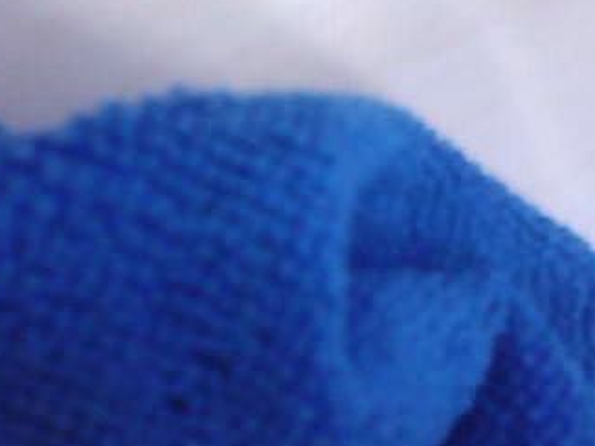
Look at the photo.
If I'm looking through this camera, how far away is the point at (145, 0)? 0.096 m
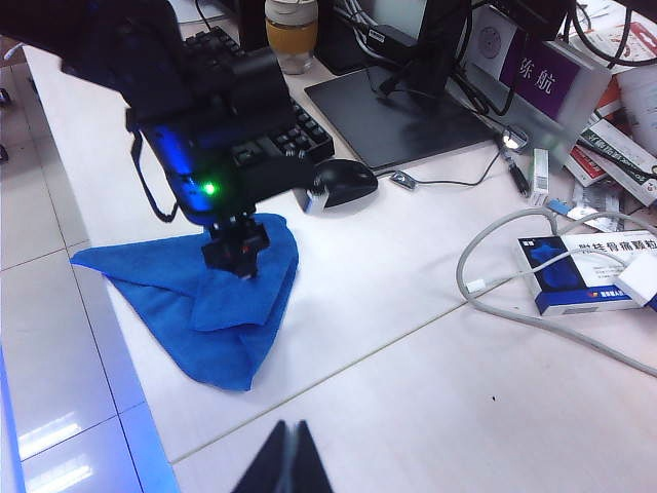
If I'm looking through this camera, how far away is the point at (285, 286)? 0.516 m
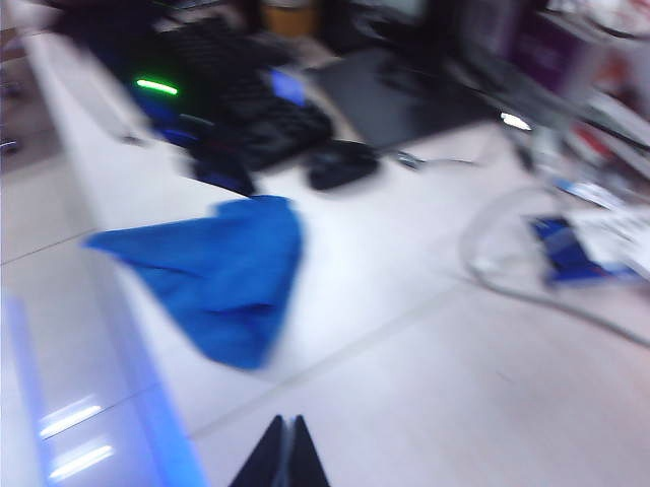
If I'm looking through this camera, how far away is the point at (214, 139)? 0.348 m
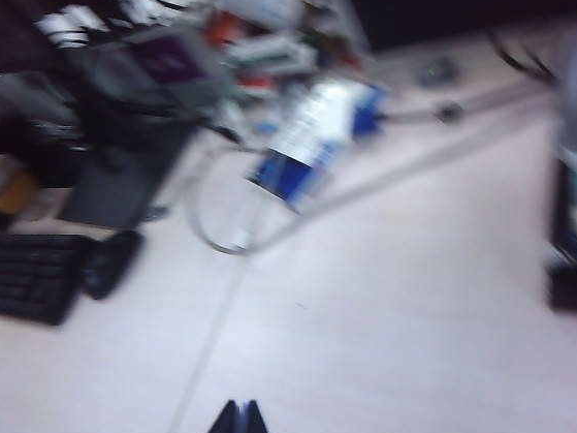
If I'm looking through this camera, how far away is the point at (150, 92)? 0.771 m
